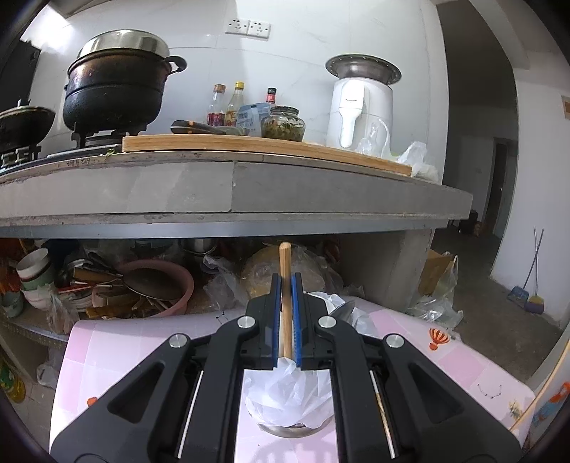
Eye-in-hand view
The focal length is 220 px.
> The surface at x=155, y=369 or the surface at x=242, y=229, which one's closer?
the surface at x=155, y=369
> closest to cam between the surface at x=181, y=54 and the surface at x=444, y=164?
the surface at x=181, y=54
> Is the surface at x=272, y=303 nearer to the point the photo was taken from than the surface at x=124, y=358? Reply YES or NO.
YES
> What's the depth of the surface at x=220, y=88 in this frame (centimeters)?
61.3 cm
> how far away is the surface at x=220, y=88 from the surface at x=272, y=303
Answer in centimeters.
75.8 cm
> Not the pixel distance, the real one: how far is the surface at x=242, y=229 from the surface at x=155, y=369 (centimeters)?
25.2 cm
